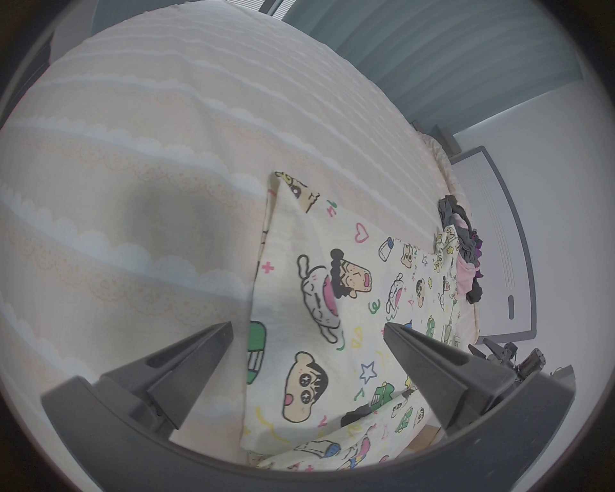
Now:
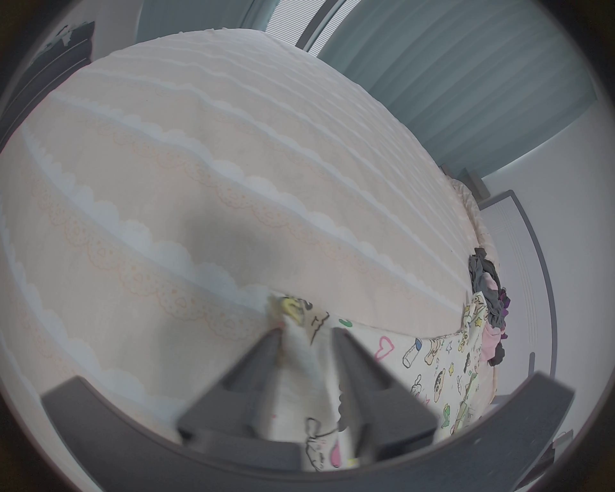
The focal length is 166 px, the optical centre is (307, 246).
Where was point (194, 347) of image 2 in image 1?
[196, 213]
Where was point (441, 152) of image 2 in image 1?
[412, 109]
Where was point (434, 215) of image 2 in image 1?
[399, 156]
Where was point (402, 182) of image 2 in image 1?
[365, 124]
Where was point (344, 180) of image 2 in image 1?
[308, 114]
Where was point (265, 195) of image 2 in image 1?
[244, 119]
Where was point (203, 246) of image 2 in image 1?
[201, 148]
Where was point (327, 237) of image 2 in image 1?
[296, 149]
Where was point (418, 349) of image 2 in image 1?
[390, 247]
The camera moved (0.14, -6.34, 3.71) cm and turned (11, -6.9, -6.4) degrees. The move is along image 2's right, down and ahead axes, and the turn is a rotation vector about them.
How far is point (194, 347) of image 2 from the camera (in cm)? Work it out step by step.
In image 1: (196, 213)
Lens distortion: too large to triangulate
Depth by eye: about 6.9 cm
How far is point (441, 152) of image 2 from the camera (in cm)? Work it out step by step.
In image 1: (412, 109)
Lens distortion: too large to triangulate
Depth by eye: about 108.4 cm
